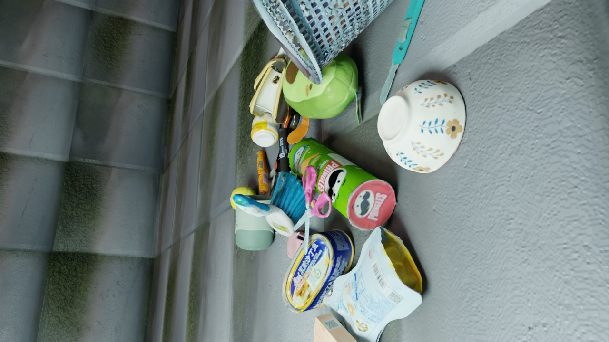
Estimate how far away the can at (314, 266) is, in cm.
67.1
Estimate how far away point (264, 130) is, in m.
0.958
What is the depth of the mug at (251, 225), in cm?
93.9
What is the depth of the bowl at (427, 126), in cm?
52.1
